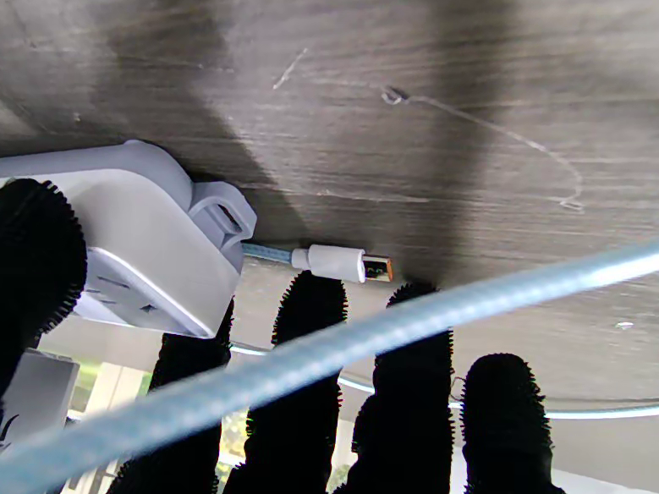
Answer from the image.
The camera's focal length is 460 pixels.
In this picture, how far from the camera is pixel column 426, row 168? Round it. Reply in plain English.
In this image, the depth of pixel column 426, row 168 is roughly 9 centimeters.

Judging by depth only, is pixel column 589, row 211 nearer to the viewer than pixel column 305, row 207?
yes

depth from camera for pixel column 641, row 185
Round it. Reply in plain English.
From where the picture was taken, pixel column 641, row 185 is about 8 centimeters away.

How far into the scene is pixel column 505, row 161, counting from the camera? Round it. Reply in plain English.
Measured from the camera, pixel column 505, row 161 is 9 centimeters away.

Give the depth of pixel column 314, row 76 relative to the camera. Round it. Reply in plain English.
As far as I can tell, pixel column 314, row 76 is 7 centimeters from the camera.

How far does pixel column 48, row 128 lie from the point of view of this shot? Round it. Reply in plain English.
The z-distance from the camera to pixel column 48, row 128 is 10 centimeters.

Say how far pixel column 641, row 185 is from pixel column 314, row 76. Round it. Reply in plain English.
The distance from pixel column 641, row 185 to pixel column 314, row 76 is 6 centimeters.

